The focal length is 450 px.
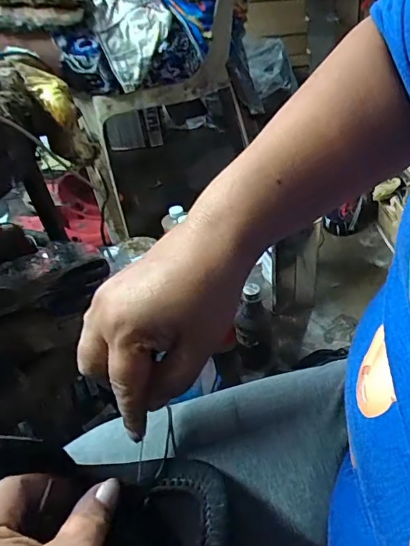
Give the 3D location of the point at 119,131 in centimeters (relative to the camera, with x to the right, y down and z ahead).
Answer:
(-25.8, -44.2, 154.6)

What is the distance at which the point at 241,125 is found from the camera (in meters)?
1.126

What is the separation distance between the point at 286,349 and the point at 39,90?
603 mm

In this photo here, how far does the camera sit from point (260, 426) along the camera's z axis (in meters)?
0.304

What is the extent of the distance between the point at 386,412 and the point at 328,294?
2.742 ft

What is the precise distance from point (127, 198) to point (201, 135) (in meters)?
0.391

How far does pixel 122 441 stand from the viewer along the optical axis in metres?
0.318

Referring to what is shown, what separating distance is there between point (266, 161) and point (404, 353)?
0.145 meters

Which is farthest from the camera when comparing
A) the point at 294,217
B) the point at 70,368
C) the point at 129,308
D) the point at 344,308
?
the point at 344,308

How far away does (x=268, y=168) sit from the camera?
0.896 feet

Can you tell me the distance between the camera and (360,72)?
0.931ft

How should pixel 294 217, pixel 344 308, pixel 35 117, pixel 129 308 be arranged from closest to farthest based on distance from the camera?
pixel 129 308 < pixel 294 217 < pixel 35 117 < pixel 344 308

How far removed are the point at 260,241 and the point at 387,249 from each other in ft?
2.908

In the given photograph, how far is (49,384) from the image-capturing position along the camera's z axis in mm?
564

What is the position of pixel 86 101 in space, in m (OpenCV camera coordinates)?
(-0.229, -0.342, 0.998)

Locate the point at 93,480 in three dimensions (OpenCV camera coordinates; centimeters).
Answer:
(-6.6, 12.7, 28.2)

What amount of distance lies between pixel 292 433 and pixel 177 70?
0.801 meters

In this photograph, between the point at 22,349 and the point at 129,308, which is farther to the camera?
the point at 22,349

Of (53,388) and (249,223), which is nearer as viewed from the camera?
(249,223)

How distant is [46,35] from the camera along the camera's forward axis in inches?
32.95

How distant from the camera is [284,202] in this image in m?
0.273

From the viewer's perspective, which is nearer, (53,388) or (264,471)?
(264,471)

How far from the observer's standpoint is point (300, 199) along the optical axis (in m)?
0.278
